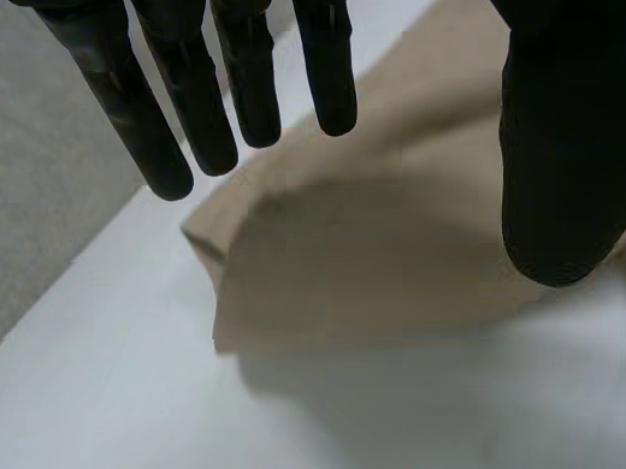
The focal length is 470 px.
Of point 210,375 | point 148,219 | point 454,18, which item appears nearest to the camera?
point 210,375

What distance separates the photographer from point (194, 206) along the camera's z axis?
1.388 feet

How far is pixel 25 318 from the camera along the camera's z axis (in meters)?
0.512

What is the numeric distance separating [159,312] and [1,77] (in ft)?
1.098

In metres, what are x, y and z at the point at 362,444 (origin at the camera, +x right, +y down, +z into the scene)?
(0.019, 0.081, 0.179)

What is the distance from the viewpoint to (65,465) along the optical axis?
10.67 inches

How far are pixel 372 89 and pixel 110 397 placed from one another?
0.907ft

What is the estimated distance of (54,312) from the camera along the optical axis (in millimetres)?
467

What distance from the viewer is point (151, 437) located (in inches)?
9.58

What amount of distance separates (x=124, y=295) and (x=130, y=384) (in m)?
0.118

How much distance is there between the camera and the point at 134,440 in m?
0.249

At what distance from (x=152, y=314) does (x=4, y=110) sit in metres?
0.313

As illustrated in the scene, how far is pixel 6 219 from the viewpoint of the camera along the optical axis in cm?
50.5

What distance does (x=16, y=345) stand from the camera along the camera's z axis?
47.0 cm

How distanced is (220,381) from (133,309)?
0.151 metres

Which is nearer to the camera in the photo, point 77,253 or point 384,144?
point 384,144

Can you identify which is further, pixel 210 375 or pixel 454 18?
pixel 454 18

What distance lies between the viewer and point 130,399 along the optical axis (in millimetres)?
279

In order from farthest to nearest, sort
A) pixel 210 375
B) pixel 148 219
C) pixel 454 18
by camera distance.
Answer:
pixel 148 219 > pixel 454 18 > pixel 210 375

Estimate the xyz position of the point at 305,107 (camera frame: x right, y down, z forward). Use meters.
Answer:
(-0.007, -0.112, 0.421)

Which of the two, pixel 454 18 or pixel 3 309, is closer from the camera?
pixel 454 18

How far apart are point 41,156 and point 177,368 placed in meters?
0.361

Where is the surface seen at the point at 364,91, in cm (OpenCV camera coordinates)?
(3.9, -10.8, 35.8)
